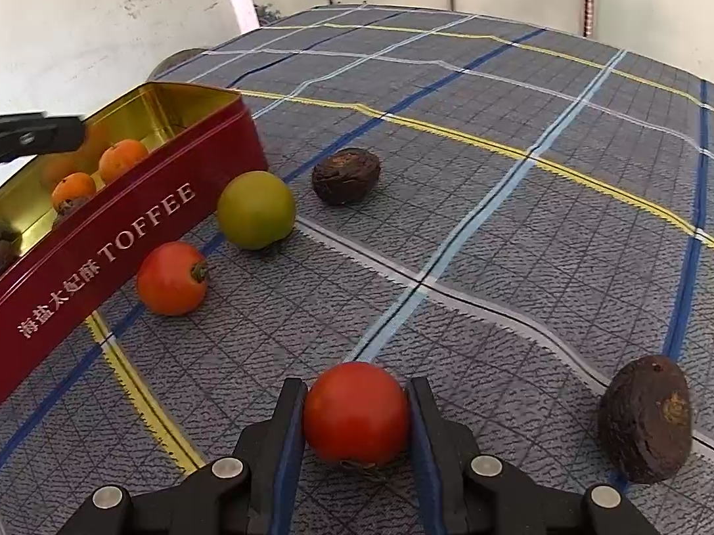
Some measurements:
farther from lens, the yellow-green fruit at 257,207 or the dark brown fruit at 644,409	The yellow-green fruit
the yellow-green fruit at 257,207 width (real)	3.6 centimetres
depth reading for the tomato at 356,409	10.0 centimetres
